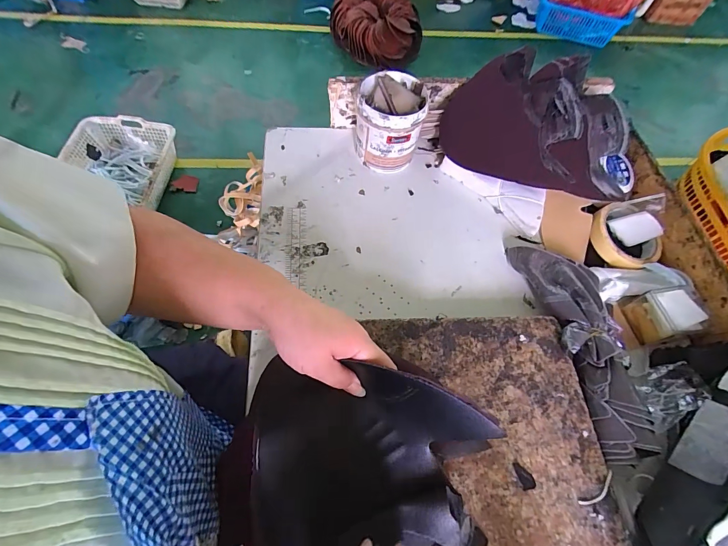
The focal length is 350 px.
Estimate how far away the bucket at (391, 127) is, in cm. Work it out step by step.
Edges: (391, 70), (391, 172)
Physical size ≈ 14.7 cm
Size in pixels = 172 - 70 = 102 px
Depth = focal length · physical size / size in pixels = 350 · 14.7 / 102 = 50.4 cm
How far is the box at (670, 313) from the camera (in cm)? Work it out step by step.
Edges: (629, 325), (699, 305)
Physical size ≈ 8.8 cm
Size in pixels = √((699 - 629)² + (325 - 305)²) = 73 px
Depth = focal length · physical size / size in pixels = 350 · 8.8 / 73 = 42.2 cm
